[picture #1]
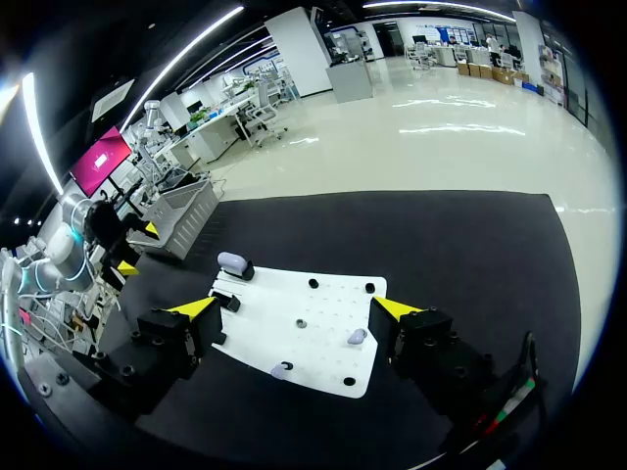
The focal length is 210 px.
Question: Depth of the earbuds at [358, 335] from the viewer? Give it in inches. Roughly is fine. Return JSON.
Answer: {"estimate_in": 8}

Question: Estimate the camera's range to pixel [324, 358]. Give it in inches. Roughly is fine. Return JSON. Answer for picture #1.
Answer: {"estimate_in": 8}

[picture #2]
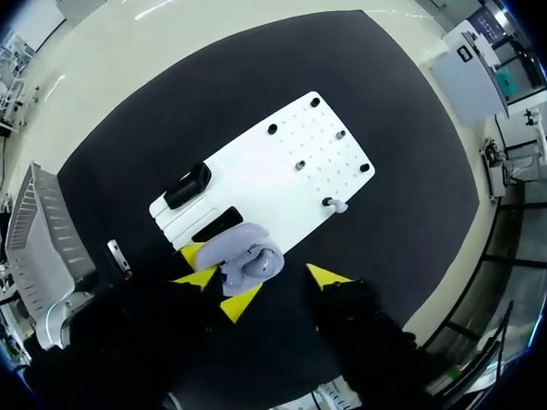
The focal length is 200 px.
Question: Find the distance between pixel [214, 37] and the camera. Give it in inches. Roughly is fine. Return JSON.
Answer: {"estimate_in": 9}

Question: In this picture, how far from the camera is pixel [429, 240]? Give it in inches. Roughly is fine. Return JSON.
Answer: {"estimate_in": 12}

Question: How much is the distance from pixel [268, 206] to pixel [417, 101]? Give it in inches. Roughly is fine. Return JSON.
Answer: {"estimate_in": 16}

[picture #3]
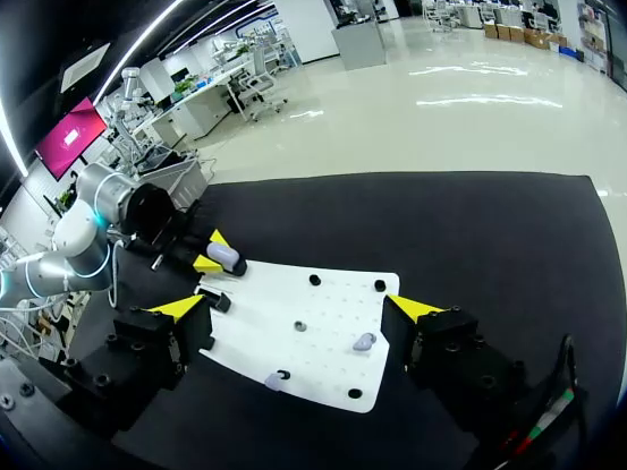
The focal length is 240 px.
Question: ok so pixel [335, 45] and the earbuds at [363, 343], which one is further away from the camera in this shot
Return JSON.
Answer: {"estimate": "pixel [335, 45]"}

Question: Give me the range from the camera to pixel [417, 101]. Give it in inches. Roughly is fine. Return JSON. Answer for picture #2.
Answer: {"estimate_in": 12}

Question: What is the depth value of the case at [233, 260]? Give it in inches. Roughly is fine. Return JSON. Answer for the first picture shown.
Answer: {"estimate_in": 12}

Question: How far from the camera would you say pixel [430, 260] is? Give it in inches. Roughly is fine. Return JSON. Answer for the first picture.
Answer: {"estimate_in": 10}

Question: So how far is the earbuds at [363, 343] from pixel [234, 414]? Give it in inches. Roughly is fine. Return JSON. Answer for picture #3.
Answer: {"estimate_in": 7}

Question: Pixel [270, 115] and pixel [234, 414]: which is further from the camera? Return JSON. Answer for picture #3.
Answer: {"estimate": "pixel [270, 115]"}

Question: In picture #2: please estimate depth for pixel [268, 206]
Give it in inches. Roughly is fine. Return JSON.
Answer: {"estimate_in": 10}

